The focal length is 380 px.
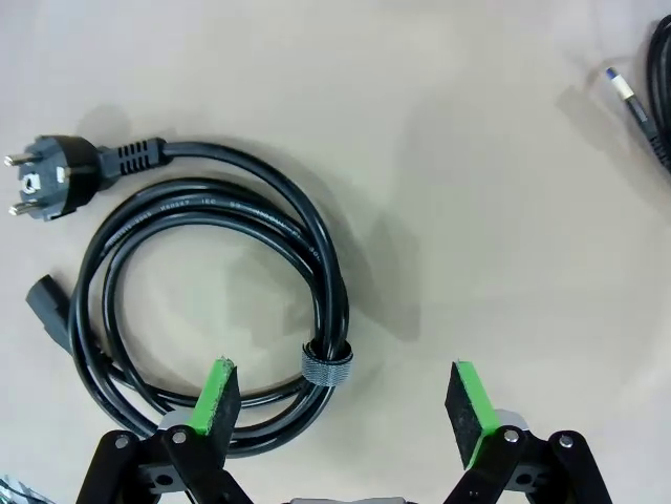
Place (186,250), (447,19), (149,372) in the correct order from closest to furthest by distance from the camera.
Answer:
(447,19), (186,250), (149,372)

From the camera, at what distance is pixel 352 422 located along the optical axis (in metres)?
0.186

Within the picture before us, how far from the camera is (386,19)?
0.429 ft

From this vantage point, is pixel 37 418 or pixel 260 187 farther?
pixel 37 418

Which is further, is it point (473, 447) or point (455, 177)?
point (455, 177)

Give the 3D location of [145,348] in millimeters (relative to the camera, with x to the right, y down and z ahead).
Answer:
(-101, 46, 178)

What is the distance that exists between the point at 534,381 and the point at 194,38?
0.234m

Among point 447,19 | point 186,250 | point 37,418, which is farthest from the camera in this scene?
point 37,418

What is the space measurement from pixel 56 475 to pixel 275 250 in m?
0.304

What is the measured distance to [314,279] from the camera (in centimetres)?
15.1

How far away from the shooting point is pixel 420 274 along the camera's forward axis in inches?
6.35

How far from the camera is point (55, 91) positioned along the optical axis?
5.49 inches

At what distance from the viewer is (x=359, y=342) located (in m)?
0.172

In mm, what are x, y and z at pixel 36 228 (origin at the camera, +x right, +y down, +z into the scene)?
(-165, -17, 161)

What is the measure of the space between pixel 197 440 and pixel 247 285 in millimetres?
81

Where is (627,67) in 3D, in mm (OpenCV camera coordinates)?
(142, -94, 127)

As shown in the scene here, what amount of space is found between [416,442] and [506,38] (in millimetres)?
205

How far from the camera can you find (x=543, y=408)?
18.3cm

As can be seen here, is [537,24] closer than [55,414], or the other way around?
[537,24]

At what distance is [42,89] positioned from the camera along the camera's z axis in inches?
5.46

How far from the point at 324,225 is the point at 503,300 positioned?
0.295 feet

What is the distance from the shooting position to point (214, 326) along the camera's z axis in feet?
0.563

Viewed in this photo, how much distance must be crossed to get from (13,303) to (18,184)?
0.079 meters
